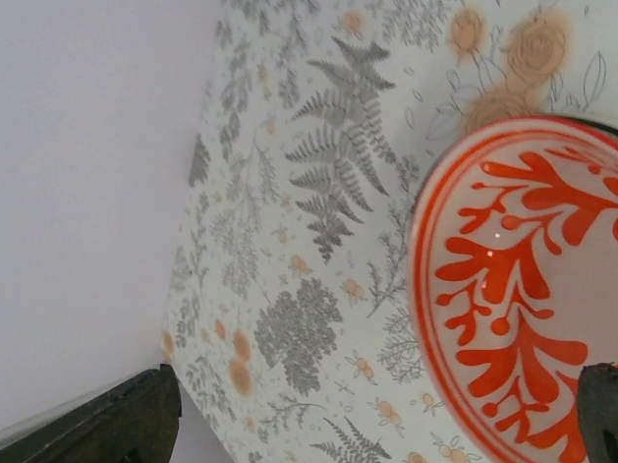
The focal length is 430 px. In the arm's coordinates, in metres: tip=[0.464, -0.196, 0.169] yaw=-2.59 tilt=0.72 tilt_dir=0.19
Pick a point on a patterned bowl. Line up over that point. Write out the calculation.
Patterned bowl: pixel (570, 274)
Where the gripper would land: (540, 276)
Error right in the picture ≈ 0.011 m
Error up in the picture ≈ 0.003 m
Picture right, in the arm's axes = (cos(yaw), sin(yaw)) = (cos(-2.59), sin(-2.59)) = (-0.852, -0.524)
Picture up, in the arm's axes = (-sin(yaw), cos(yaw)) = (0.524, -0.852)
Move = error right × picture right + error up × picture up = 0.011 × (-0.852, -0.524) + 0.003 × (0.524, -0.852) = (-0.008, -0.008) m
Target = tip + move = (0.464, -0.196) + (-0.008, -0.008) = (0.456, -0.204) m
Length of the move = √((-0.008)² + (-0.008)²) = 0.011 m
Lined up before moving (within 0.02 m)? 0.011 < 0.02, so yes
